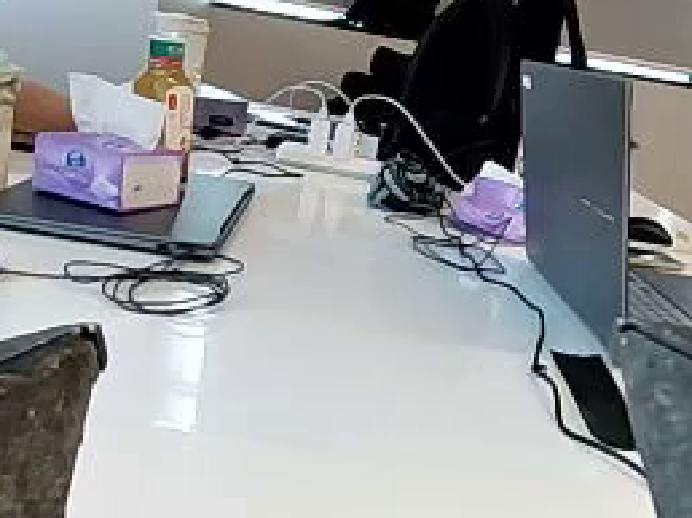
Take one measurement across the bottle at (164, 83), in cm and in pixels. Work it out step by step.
Actual size ≈ 12.7 cm
Endpoints: (164, 36), (164, 148)
Size in pixels = 148 − 36 = 112 px
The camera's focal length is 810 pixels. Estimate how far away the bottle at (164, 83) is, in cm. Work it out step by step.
Depth = focal length × actual size / size in pixels = 810 × 12.7 / 112 = 91.8 cm
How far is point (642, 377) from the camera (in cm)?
9.1
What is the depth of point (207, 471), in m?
0.440
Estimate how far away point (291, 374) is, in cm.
57.5
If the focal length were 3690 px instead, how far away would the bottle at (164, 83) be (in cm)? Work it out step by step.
Depth = focal length × actual size / size in pixels = 3690 × 12.7 / 112 = 418.4 cm
